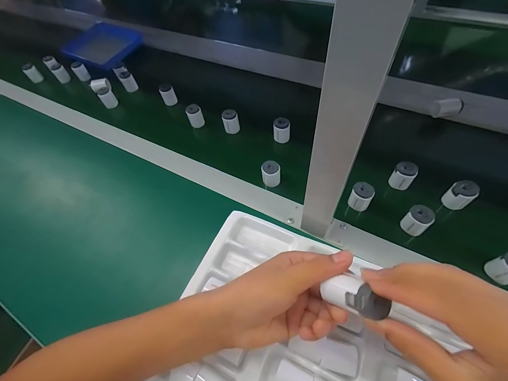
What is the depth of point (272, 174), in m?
0.414
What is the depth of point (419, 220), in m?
0.340
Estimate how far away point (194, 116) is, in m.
0.519
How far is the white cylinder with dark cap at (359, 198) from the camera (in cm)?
38.3
